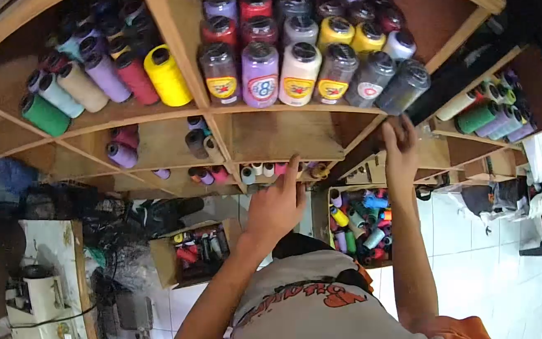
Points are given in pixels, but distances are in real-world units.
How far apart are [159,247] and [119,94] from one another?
84.0cm

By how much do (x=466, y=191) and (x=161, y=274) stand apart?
76.17 inches

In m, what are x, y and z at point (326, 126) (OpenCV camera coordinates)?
(0.168, -0.131, 0.752)

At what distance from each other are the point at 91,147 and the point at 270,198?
510mm

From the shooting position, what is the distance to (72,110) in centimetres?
34.7

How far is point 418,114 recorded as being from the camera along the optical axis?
0.541 m

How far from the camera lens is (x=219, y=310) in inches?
12.34

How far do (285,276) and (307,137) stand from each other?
413 mm

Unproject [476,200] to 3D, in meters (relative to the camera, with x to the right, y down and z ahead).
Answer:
(1.413, 0.153, 1.314)

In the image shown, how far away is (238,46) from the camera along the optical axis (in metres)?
0.286

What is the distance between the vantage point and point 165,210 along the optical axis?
129.9 cm

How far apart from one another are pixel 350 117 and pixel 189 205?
3.252 ft

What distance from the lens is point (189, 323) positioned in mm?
310

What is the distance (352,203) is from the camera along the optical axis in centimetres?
113.1

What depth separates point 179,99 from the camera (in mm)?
355

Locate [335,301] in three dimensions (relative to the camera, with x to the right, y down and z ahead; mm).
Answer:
(79, 155, 268)

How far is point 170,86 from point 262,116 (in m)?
0.372

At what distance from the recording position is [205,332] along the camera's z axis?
0.973 feet
